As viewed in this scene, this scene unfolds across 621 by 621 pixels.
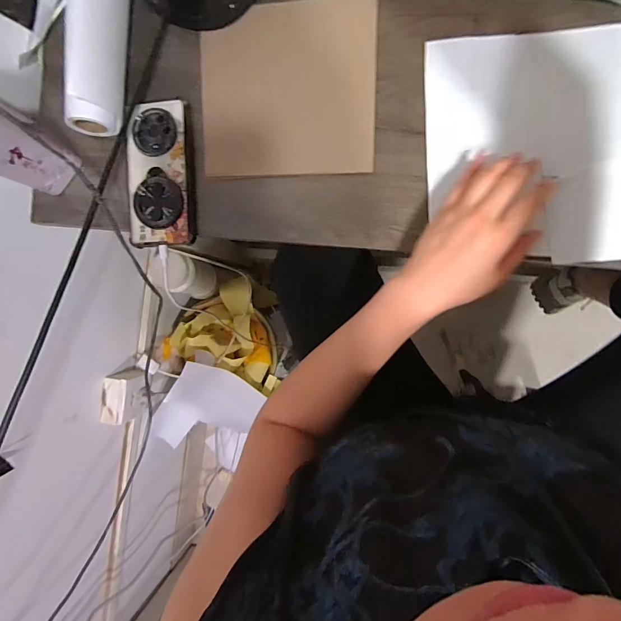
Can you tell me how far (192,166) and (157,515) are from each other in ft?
2.982

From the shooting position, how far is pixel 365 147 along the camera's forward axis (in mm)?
418

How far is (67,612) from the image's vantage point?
0.695 m

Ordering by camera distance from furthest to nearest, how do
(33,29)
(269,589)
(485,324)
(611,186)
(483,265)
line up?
(485,324) → (33,29) → (611,186) → (483,265) → (269,589)

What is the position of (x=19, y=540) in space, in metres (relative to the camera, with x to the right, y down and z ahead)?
(-0.438, 0.346, 0.581)

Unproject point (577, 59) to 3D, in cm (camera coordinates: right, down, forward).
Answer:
(26.5, -25.0, 38.4)

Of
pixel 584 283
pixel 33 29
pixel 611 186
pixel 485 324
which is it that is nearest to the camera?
pixel 611 186

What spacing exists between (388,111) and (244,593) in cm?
44.5

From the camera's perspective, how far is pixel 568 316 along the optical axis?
994 mm

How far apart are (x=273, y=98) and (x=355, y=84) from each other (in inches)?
3.63

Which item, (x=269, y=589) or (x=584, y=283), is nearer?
(x=269, y=589)

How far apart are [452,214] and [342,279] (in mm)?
174

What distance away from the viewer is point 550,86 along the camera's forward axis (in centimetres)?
39.2

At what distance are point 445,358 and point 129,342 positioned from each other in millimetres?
811

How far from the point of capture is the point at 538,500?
0.227 m

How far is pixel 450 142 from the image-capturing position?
1.328 feet

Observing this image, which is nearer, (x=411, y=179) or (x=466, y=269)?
(x=466, y=269)

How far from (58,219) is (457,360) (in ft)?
3.202

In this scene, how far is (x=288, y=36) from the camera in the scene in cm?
42.7

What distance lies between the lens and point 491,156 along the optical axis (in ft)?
1.220

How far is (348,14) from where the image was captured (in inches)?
16.29

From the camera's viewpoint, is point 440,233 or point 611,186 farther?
point 611,186

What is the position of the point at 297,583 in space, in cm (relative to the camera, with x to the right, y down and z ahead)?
(-0.8, 16.5, 23.4)
